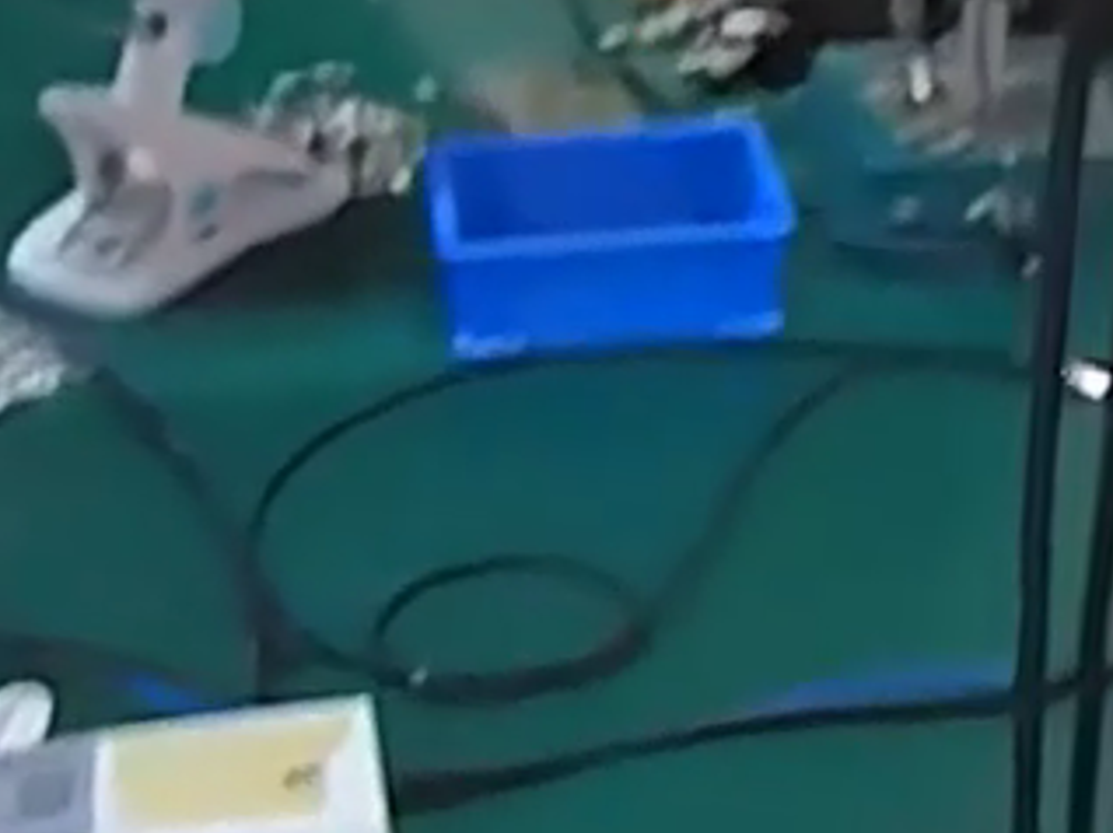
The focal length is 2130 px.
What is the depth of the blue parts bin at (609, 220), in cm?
93.3
